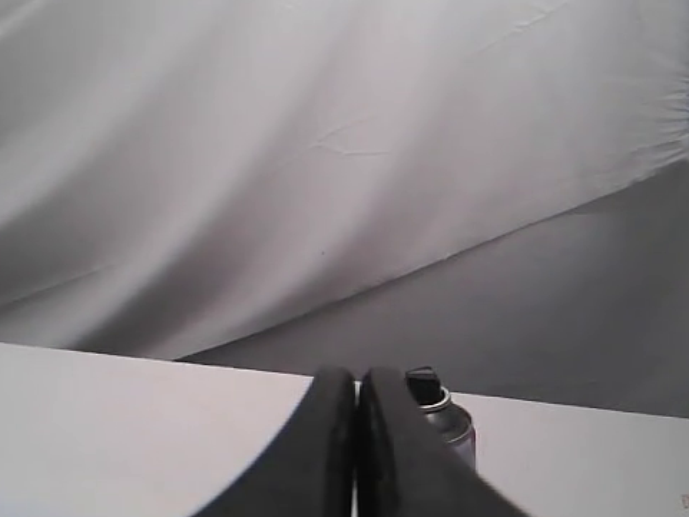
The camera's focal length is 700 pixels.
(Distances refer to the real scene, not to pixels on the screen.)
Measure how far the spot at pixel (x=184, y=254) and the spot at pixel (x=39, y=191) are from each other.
Approximately 274 mm.

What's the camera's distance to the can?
Approximately 411 mm.

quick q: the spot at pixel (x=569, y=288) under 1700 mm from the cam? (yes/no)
Yes.

